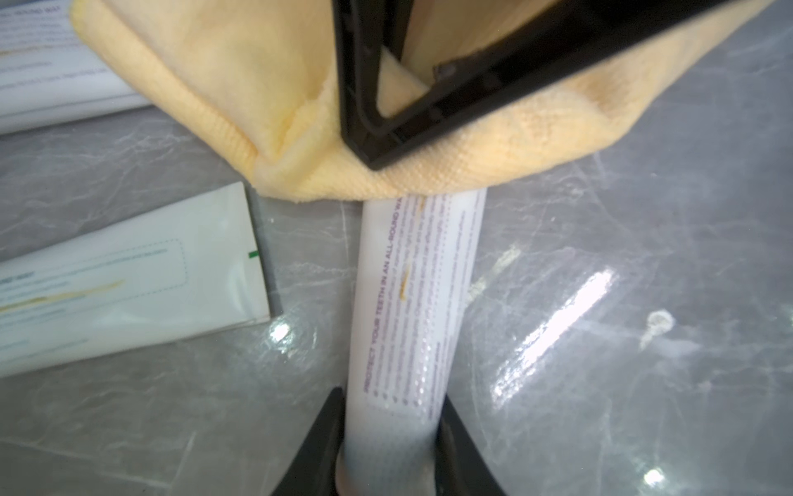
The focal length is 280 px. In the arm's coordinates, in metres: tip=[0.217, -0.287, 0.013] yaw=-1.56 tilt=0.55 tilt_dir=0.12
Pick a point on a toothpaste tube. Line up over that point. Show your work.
Toothpaste tube: at (416, 292)
Going straight down, the gripper lands at: (388, 400)
Gap right in the image ~ 0.009 m
Gap up in the image ~ 0.036 m
Image right, in the arm's axes = (cos(yaw), sin(yaw)) = (cos(-1.56), sin(-1.56)) = (0.011, -1.000)
Image up, in the arm's axes = (-sin(yaw), cos(yaw)) = (1.000, 0.011)
Move = gap right * image right + gap up * image up = 0.009 * (0.011, -1.000) + 0.036 * (1.000, 0.011) = (0.036, -0.009) m
Target = tip + move = (0.217, -0.287) + (0.036, -0.009) = (0.253, -0.296) m
Distance to move = sqrt(0.036**2 + (-0.009)**2) = 0.037 m
Lined up before the move (within 0.02 m)? 0.037 >= 0.02, so no
